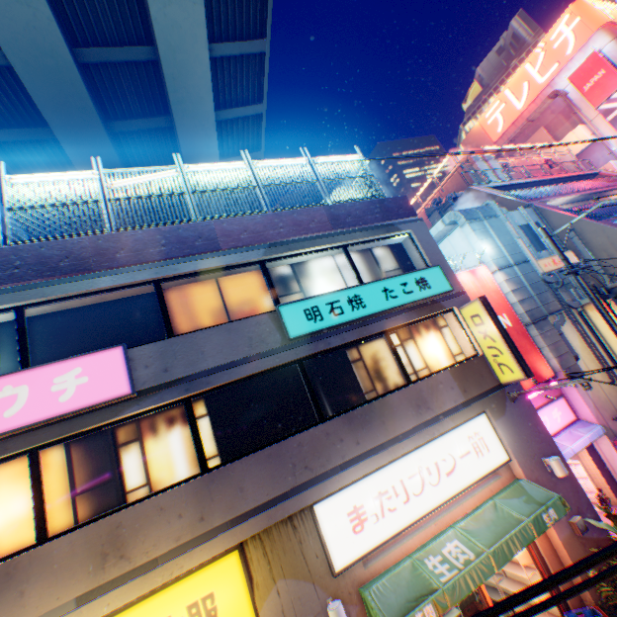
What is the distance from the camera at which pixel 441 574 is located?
6387 millimetres

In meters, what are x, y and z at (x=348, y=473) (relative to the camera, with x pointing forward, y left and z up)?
(7.13, -0.90, -3.69)

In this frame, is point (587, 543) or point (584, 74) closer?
point (587, 543)

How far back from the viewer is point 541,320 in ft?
42.1

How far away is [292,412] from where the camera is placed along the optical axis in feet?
26.2

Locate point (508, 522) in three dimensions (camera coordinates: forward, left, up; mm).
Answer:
(7213, -4539, -4847)

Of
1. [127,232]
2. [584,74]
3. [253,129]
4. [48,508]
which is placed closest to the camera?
[48,508]

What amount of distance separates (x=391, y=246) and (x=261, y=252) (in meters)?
4.88

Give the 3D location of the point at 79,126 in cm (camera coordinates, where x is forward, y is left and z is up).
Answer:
(1491, 1084, 865)

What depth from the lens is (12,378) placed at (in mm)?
6031

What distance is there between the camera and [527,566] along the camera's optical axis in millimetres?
8242

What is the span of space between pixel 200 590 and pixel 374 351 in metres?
6.50

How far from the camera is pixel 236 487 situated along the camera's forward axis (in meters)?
6.43

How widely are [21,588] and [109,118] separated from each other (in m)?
19.4

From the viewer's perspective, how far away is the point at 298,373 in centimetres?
844

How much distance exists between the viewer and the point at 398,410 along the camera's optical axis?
808 cm

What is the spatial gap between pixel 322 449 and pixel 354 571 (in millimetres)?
2433

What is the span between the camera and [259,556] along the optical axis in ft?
20.7

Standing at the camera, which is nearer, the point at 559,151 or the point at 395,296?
the point at 395,296

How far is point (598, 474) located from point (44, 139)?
94.8 ft

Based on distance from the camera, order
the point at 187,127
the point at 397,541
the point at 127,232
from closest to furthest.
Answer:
1. the point at 397,541
2. the point at 127,232
3. the point at 187,127

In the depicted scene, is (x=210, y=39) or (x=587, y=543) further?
(x=210, y=39)

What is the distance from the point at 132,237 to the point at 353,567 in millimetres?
9091
